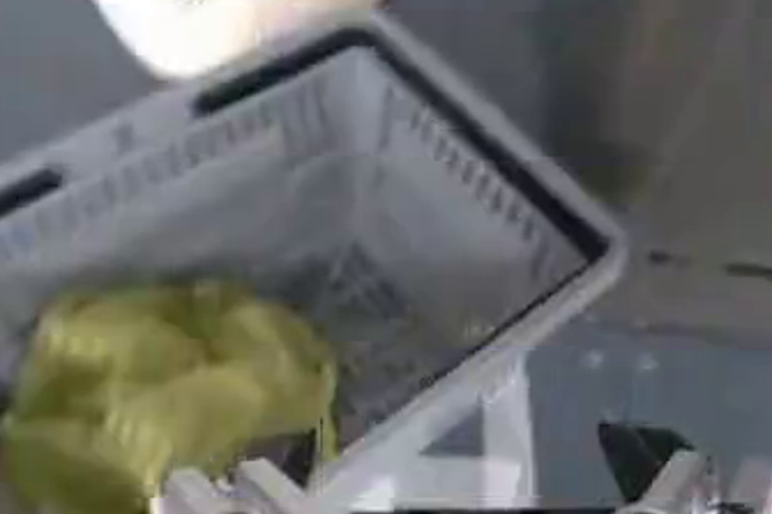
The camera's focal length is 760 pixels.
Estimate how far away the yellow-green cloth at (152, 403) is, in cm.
55.1
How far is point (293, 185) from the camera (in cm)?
66.6
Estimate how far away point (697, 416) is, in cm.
69.4
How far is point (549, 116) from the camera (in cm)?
89.7
